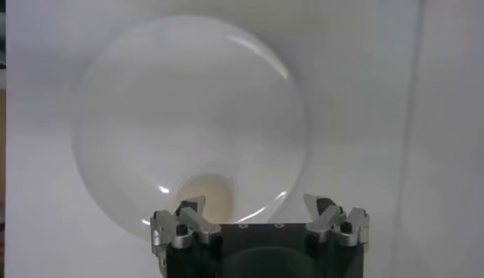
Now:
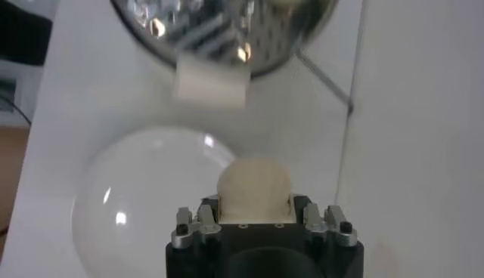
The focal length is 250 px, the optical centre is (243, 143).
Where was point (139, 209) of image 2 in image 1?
[156, 131]
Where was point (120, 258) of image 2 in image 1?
[142, 193]
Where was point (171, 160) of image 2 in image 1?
[188, 64]
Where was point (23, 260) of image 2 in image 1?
[30, 199]
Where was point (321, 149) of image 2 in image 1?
[388, 39]
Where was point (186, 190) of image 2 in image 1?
[213, 103]
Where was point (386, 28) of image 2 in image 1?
out of view
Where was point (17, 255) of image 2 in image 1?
[22, 194]
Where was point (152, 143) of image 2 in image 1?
[160, 41]
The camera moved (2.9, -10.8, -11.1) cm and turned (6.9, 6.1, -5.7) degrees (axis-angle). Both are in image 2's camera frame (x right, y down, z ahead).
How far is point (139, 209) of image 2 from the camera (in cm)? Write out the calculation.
Same point in image 1: (156, 131)
Lens distortion: small
Corrected for the turn = (156, 131) rotated by (-6.9, -6.1, 5.7) degrees = (125, 151)
Disparity in y = 151 - 209 = -58 px
Pixels from centre = 151 - 143 = 8 px
Depth = (focal length · move down - pixels from centre · move ahead) / disparity = (250 · (-10.8) - 8 · (-11.1)) / (-58) = (-2700 - (-88.8)) / (-58) = -2611.2 / (-58) = 45.0 cm
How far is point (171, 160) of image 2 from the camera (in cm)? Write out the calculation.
Same point in image 1: (188, 64)
Lens distortion: small
Corrected for the turn = (188, 64) rotated by (-6.9, -6.1, 5.7) degrees = (168, 88)
Disparity in y = 88 - 160 = -72 px
Pixels from centre = 88 - 143 = -55 px
Depth = (focal length · move down - pixels from centre · move ahead) / disparity = (250 · (-10.8) - (-55) · (-11.1)) / (-72) = (-2700 - 610.5) / (-72) = -3310.5 / (-72) = 46.0 cm
